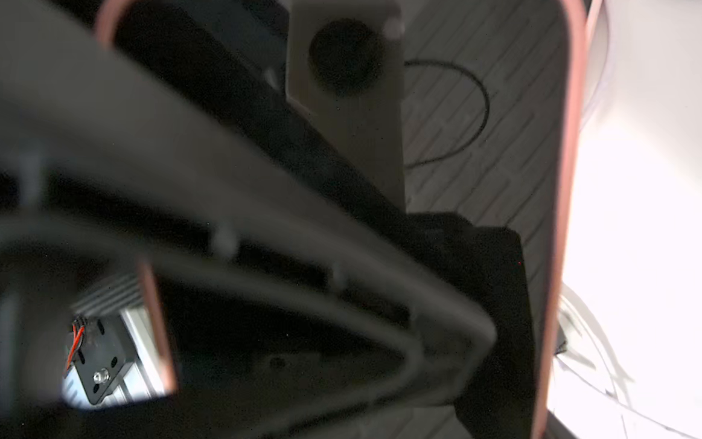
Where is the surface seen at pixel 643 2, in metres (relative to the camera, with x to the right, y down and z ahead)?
(0.148, -0.102, 0.196)

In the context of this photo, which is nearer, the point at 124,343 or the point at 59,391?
the point at 59,391

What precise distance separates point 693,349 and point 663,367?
0.015 meters

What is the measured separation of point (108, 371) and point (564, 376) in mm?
371

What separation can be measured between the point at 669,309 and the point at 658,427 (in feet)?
0.168

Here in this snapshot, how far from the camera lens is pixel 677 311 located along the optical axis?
18.5 cm

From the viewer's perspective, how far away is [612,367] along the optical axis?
197 millimetres

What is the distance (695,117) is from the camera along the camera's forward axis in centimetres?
18.4

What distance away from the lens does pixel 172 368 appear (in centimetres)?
7.3

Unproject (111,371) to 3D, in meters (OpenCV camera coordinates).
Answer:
(-0.211, 0.125, 0.376)

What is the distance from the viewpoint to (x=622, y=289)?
0.196 meters

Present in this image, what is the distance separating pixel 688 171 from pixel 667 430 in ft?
0.368

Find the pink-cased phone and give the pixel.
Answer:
[484, 130]

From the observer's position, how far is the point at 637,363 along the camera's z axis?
19.2 cm

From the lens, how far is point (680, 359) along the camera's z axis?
0.184 m

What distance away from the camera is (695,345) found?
0.595 ft

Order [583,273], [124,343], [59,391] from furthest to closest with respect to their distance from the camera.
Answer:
[124,343], [583,273], [59,391]
